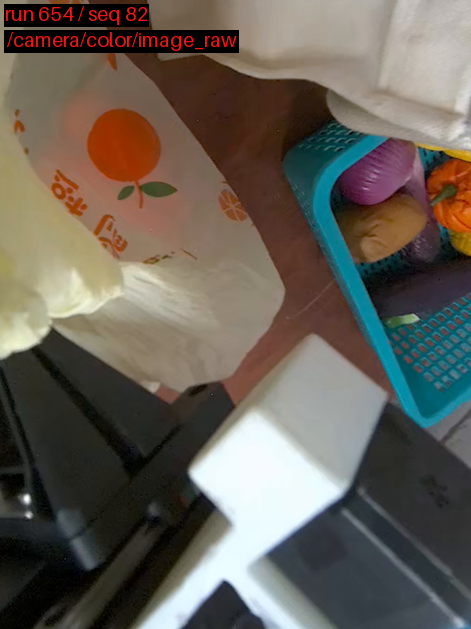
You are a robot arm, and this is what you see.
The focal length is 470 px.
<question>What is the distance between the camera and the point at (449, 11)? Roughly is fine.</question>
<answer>5 in</answer>
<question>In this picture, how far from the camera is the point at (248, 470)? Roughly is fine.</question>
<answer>4 in</answer>
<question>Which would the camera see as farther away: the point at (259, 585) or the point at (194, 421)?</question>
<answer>the point at (194, 421)</answer>
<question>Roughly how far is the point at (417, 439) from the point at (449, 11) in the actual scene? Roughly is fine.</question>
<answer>5 in</answer>
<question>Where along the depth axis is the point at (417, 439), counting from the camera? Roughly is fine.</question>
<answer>4 in</answer>
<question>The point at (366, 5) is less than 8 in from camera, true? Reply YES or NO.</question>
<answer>YES</answer>
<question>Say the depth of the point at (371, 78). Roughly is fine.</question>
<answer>6 in</answer>
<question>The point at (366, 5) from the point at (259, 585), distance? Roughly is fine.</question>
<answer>7 in</answer>
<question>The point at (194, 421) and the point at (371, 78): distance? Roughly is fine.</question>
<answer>5 in</answer>
